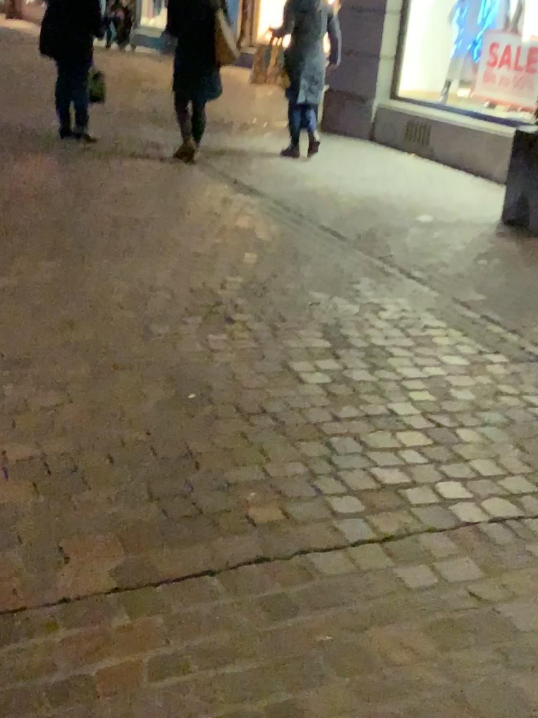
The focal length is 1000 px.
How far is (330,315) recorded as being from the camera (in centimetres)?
421

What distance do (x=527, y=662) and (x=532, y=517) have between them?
67 cm

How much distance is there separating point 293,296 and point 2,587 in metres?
2.45

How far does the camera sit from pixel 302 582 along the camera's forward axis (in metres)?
2.28

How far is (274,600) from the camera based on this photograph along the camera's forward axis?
2209 millimetres

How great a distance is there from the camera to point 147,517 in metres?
2.50

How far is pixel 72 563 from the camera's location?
228 cm

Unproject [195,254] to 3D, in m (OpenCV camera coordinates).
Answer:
(-0.36, -0.51, 4.86)

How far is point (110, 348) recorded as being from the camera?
3.58m

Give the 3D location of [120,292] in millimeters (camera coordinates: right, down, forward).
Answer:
(-626, -282, 4190)

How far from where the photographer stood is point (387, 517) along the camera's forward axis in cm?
260

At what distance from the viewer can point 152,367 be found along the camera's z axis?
3436 millimetres

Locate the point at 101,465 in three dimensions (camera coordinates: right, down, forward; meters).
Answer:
(-0.46, 0.29, 2.73)

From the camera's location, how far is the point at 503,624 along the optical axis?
2188 mm
